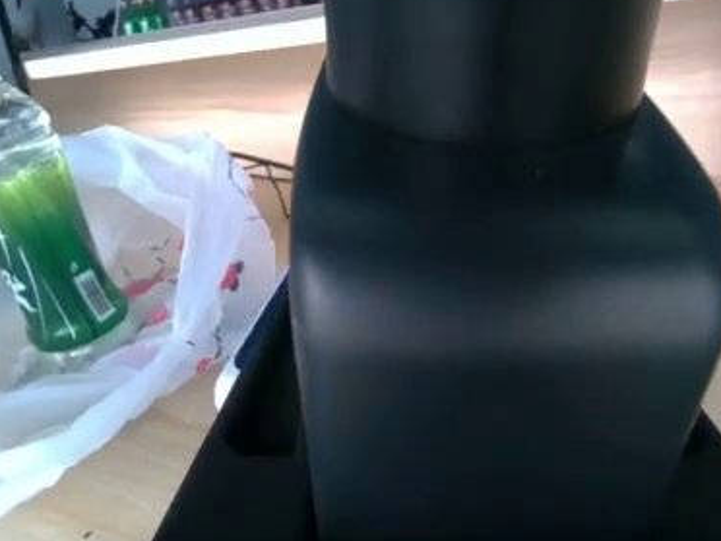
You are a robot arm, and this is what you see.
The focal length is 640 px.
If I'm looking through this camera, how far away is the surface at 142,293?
About 51.0 centimeters
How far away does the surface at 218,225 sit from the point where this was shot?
About 42.5 centimeters
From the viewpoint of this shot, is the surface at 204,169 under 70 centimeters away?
Yes
